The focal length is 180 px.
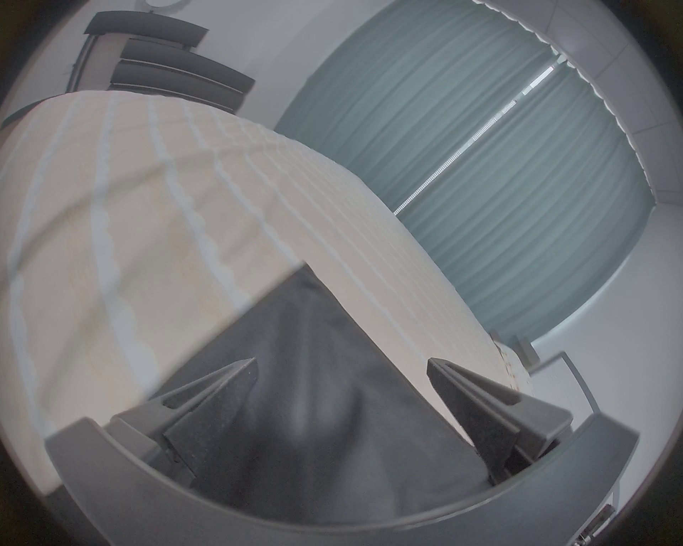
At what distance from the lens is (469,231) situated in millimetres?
1169

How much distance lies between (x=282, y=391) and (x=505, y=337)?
195.7 centimetres

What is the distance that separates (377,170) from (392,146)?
21.9cm

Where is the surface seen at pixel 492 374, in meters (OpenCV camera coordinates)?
(0.536, 0.354, 0.484)

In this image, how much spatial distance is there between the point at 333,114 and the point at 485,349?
199.7cm

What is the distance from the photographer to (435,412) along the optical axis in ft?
0.578

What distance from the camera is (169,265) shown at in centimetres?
10.0

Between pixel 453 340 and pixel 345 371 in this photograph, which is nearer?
pixel 345 371

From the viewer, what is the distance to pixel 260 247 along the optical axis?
17.4 centimetres

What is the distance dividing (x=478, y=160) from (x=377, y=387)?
1.561 meters

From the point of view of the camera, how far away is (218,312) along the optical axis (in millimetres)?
111

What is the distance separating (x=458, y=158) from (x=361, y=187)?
0.898 m

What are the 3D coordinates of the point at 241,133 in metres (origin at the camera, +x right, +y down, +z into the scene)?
(-0.220, -0.311, 0.315)

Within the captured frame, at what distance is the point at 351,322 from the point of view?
0.614 ft

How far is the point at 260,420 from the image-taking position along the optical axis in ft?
0.264

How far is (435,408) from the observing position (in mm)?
191

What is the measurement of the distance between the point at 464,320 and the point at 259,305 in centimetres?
72.3

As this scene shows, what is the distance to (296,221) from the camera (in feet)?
0.818

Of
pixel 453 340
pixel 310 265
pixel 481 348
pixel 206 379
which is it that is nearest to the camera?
pixel 206 379

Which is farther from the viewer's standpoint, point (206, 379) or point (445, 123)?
point (445, 123)

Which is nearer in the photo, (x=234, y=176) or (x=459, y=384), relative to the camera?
(x=459, y=384)

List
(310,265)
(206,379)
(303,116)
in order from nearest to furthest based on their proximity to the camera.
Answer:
(206,379), (310,265), (303,116)

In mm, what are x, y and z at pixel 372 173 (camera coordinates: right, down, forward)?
(260, -810, 1357)
